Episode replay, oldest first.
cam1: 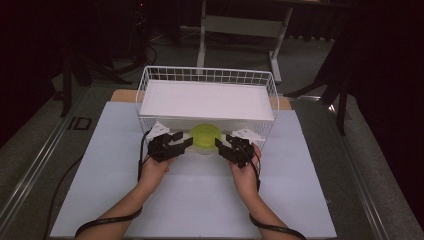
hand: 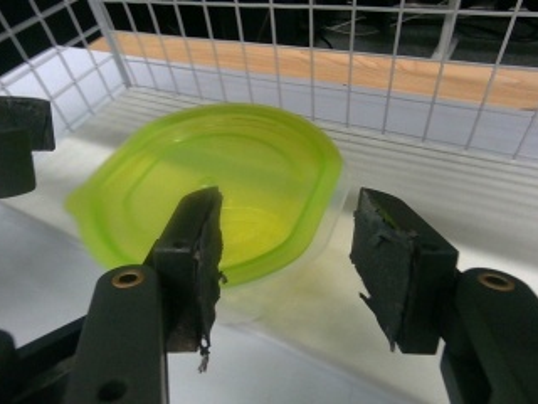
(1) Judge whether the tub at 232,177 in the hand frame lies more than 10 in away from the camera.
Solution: no
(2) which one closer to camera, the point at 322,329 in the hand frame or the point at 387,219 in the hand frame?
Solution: the point at 387,219 in the hand frame
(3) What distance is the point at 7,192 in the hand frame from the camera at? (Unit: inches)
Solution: approx. 4.7 in
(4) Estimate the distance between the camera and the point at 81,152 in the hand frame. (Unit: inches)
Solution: approx. 10.9 in
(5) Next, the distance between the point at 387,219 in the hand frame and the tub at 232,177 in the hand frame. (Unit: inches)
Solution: approx. 3.5 in
